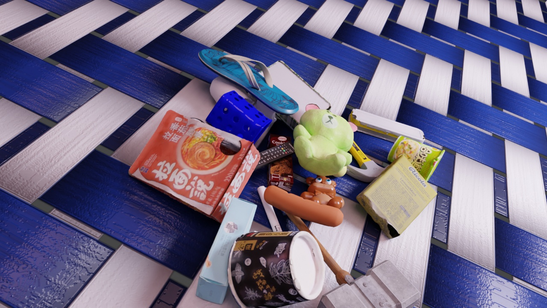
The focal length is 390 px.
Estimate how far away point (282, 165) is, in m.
0.875
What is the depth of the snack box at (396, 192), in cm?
87.6
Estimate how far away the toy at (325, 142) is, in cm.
88.7
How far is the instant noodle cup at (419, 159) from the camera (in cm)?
96.4
